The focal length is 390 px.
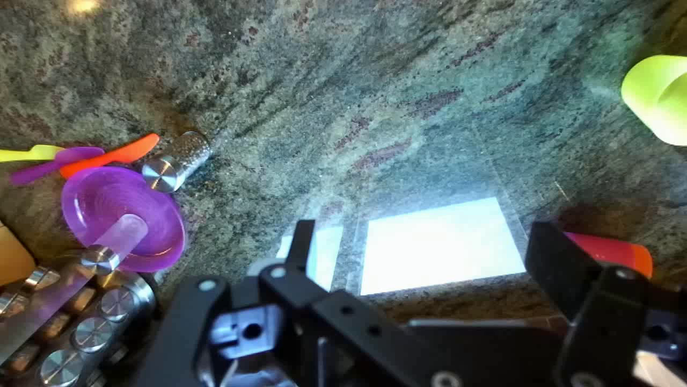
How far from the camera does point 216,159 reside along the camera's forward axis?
53.6 cm

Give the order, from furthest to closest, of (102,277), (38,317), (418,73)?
(102,277)
(38,317)
(418,73)

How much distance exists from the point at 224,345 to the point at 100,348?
1.857 feet

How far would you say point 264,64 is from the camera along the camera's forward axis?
0.46 m

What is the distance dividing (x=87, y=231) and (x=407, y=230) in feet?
1.60

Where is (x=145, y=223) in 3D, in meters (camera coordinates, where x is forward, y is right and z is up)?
(0.579, -0.296, -0.043)

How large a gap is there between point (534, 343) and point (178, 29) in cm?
49.0

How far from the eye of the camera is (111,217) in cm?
59.3

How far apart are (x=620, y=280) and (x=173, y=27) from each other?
1.615 feet

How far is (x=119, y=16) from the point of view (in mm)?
457

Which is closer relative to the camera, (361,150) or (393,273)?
(361,150)

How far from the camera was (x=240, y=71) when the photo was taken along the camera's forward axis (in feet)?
1.54

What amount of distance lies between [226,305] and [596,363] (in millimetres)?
85

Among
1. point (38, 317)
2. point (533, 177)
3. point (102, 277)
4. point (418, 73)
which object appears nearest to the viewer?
point (418, 73)

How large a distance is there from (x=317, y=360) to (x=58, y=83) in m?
0.58

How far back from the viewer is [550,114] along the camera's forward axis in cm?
45.1

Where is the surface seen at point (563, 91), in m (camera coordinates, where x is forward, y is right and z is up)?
(0.436, 0.241, 0.115)

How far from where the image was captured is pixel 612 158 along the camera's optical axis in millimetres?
468

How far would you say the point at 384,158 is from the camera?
504 millimetres

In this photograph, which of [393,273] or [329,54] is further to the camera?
[393,273]

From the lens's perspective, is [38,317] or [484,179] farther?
[38,317]

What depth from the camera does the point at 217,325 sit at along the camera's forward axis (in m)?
0.10

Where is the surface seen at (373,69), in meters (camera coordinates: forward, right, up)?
(0.450, 0.031, 0.144)
